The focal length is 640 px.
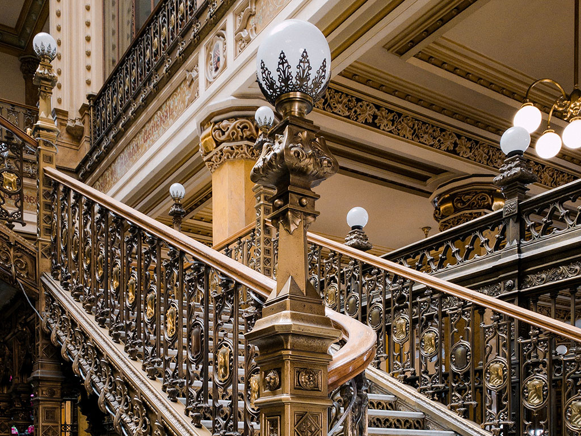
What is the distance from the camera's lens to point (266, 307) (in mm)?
2096

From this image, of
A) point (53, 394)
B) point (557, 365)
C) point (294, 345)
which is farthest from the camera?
point (557, 365)

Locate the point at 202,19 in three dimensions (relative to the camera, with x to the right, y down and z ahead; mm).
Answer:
(-1087, -2442, 7918)

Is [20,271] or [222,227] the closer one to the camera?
[20,271]

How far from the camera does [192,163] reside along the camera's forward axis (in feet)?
30.7

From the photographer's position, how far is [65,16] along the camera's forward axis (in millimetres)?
12859

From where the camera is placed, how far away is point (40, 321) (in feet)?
14.2

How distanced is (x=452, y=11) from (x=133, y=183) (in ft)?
18.1

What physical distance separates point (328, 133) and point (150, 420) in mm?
6324

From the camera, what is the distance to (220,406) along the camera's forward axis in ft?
8.83

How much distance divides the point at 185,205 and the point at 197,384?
9201mm

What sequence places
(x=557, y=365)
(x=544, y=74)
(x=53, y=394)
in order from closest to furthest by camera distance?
(x=53, y=394) → (x=557, y=365) → (x=544, y=74)

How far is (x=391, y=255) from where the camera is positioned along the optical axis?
6.88 meters

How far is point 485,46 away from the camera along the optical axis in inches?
314

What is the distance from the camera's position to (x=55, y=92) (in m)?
12.9

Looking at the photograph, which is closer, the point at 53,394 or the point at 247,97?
the point at 53,394

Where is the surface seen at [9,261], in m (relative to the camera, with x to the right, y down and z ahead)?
(-1.92, 0.30, 4.40)

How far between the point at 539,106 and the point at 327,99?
337 centimetres

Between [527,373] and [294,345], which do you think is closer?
[294,345]

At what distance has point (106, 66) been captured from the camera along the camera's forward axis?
13.0m

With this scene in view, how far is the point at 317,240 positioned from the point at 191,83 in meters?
3.51

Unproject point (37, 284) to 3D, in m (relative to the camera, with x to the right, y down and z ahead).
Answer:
(-1.75, 0.46, 4.46)

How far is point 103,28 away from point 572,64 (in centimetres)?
883
